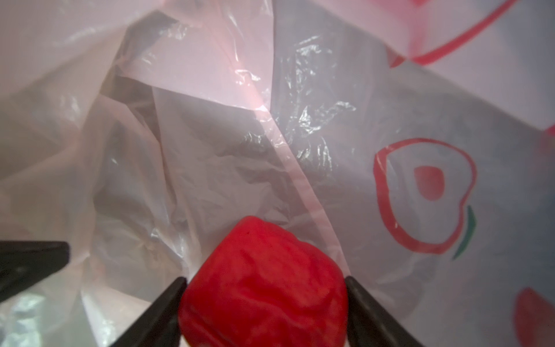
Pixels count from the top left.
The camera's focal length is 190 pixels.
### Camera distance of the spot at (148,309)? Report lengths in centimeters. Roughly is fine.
About 7 centimeters.

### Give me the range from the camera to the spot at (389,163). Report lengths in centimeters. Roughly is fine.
About 11 centimeters.

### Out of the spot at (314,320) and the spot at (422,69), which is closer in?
The spot at (314,320).

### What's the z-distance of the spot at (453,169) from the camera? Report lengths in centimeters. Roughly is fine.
About 11 centimeters.

